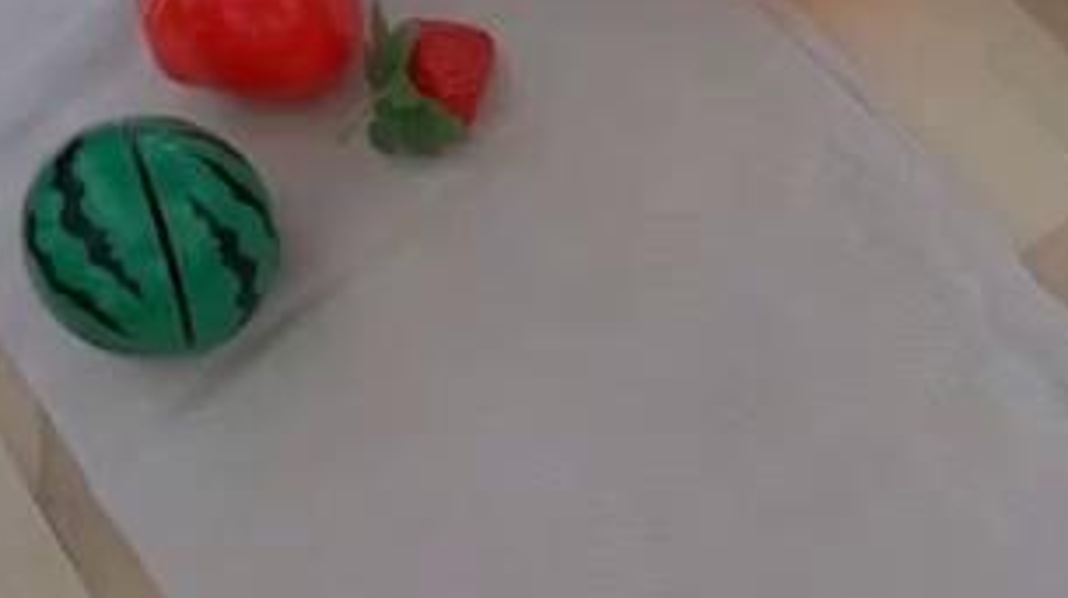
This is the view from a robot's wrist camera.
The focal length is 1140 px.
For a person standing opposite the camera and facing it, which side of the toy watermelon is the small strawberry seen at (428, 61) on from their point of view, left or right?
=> Left.
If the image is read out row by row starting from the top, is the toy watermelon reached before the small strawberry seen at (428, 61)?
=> No.
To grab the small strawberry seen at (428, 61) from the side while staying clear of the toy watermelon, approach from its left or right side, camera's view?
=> Right.
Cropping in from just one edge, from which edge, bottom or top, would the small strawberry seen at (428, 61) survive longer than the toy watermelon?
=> Bottom.
